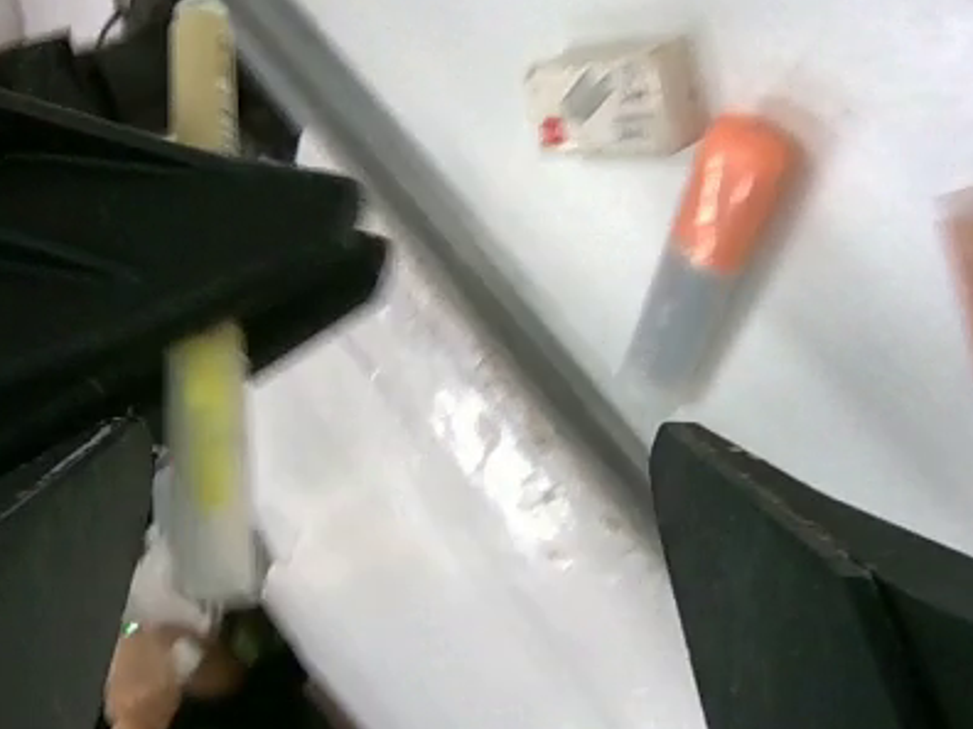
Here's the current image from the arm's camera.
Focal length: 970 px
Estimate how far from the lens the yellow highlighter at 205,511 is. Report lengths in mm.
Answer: Along the camera's viewing axis, the yellow highlighter at 205,511 is 148 mm out.
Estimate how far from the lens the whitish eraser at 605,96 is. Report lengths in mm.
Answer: Along the camera's viewing axis, the whitish eraser at 605,96 is 284 mm out.
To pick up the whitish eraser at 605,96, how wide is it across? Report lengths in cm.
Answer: A grasp on the whitish eraser at 605,96 requires a jaw opening of about 3.2 cm.
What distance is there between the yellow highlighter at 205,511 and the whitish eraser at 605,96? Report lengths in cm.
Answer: The yellow highlighter at 205,511 and the whitish eraser at 605,96 are 18.7 cm apart.
